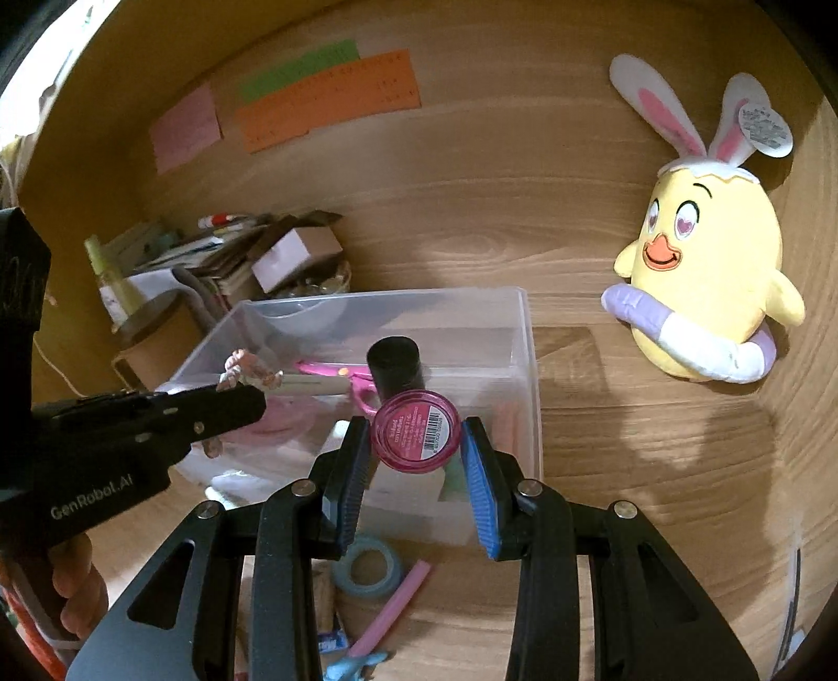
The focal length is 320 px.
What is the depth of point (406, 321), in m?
0.25
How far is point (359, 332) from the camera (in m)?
0.27
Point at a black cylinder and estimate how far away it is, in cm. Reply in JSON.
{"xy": [394, 362], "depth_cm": 15.2}
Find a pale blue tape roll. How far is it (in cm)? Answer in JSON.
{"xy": [341, 571], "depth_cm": 14.3}
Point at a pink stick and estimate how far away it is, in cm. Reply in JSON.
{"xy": [408, 587], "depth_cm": 13.6}
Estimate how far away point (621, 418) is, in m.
0.20
